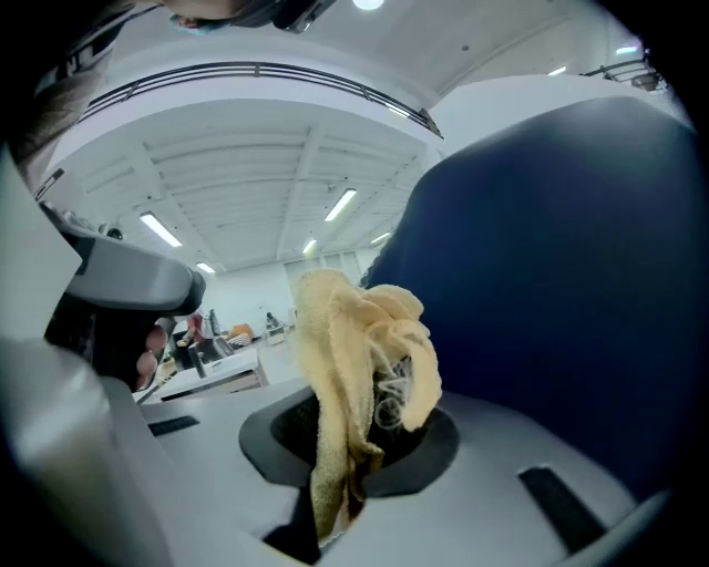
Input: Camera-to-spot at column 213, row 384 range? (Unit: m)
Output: approx. 0.62 m
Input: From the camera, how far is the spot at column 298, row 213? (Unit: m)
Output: approx. 3.22 m
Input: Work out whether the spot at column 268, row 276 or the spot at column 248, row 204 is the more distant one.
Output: the spot at column 268, row 276
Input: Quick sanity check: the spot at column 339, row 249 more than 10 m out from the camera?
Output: no
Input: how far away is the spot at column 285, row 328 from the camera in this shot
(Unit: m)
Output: approx. 4.83 m
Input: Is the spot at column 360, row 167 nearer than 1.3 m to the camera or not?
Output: no
